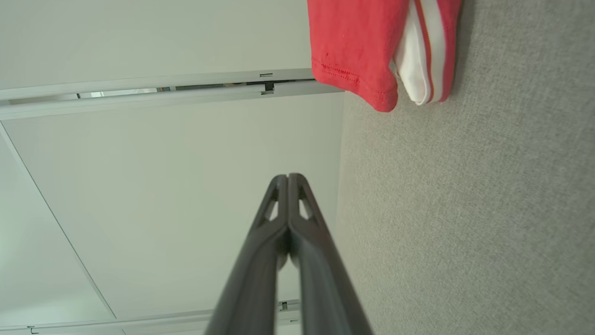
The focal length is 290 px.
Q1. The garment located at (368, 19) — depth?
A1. approx. 194 millimeters

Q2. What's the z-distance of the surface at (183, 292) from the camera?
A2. approx. 1089 millimeters

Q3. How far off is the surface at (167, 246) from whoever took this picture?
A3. approx. 961 millimeters

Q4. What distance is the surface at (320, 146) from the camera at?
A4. approx. 850 millimeters

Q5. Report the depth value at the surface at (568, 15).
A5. approx. 129 millimeters

